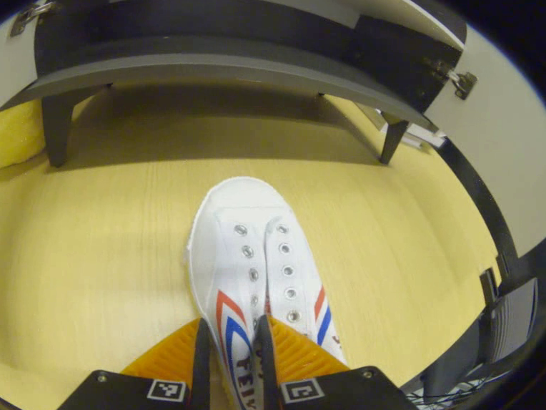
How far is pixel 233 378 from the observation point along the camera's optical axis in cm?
9.5

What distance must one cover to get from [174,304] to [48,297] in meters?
0.107

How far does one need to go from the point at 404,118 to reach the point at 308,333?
286mm

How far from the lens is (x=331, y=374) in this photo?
0.212ft

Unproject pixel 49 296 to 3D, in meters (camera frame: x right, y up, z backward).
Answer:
(-0.165, -0.078, -0.095)

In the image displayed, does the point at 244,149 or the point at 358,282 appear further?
the point at 244,149

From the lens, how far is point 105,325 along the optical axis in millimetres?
105

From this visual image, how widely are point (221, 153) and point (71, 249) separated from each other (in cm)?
18.7

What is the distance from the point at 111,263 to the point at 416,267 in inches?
12.73

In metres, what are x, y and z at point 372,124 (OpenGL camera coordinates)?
(0.236, 0.208, -0.459)

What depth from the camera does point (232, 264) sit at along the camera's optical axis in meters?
0.147

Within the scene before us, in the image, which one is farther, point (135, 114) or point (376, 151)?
point (376, 151)

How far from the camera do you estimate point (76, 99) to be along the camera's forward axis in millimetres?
132

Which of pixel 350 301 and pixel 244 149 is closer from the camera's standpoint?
pixel 350 301

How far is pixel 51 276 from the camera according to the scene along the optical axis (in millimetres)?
105

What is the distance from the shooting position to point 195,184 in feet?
0.676

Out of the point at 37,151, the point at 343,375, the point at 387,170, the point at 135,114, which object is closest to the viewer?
the point at 343,375

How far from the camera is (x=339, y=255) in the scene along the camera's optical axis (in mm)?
209

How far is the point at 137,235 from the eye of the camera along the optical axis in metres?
0.156

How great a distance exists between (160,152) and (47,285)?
0.617 ft

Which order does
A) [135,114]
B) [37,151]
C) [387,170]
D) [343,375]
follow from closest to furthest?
[343,375]
[37,151]
[135,114]
[387,170]

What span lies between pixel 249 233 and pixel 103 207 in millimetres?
130

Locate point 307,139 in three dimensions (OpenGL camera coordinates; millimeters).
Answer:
(52, 105, -313)
